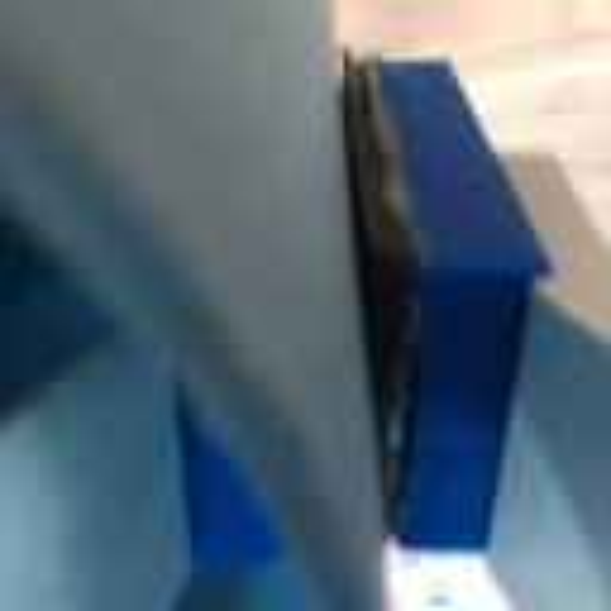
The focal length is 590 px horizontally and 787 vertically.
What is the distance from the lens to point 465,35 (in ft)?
1.041

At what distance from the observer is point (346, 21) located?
0.312m

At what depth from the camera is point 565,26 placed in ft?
1.042

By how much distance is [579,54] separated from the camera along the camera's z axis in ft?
1.069

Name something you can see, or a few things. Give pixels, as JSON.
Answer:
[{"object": "blue cup", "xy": [465, 288]}]

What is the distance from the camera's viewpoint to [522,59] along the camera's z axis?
32.6 centimetres

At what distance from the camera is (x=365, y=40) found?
31.6 cm

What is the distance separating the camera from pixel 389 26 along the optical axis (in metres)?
0.313
